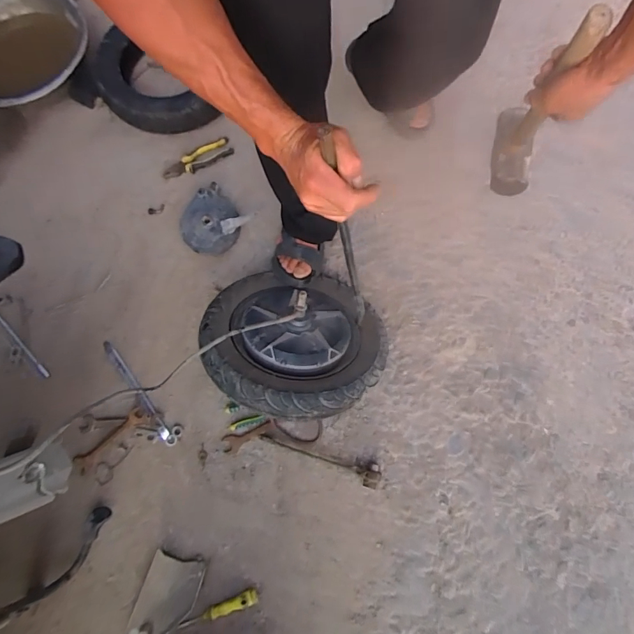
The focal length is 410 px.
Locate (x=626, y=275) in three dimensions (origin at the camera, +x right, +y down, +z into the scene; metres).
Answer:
(0.779, -0.104, 1.038)

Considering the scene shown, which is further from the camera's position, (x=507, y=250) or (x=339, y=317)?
(x=507, y=250)

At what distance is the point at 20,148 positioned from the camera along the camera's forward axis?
1.203 metres

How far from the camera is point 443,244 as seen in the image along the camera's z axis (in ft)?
3.405

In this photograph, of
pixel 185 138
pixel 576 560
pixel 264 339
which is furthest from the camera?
pixel 185 138

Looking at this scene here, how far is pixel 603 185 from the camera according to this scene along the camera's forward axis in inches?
43.13

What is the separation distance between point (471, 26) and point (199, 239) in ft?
2.269

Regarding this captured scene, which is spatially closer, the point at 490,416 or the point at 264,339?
the point at 264,339

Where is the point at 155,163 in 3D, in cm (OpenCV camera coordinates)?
(-44.0, -41.7, 111.9)

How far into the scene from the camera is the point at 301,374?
76.7 cm

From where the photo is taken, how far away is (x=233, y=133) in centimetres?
111.2

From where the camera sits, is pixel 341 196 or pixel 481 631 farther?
pixel 481 631

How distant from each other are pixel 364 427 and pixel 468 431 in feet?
0.795

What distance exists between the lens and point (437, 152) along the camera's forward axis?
1.095 meters

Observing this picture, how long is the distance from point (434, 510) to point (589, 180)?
0.934 m

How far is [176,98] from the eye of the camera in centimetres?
109.8

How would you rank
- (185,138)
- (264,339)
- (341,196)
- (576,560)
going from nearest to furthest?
(341,196) < (264,339) < (576,560) < (185,138)

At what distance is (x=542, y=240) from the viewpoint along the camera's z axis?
3.434 ft

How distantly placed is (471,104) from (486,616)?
4.031 ft

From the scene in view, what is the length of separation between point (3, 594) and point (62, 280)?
2.486ft

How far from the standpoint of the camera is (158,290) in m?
1.060

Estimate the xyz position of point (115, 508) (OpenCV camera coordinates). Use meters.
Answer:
(-0.454, 0.431, 0.930)

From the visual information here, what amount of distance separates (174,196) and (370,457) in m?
0.837
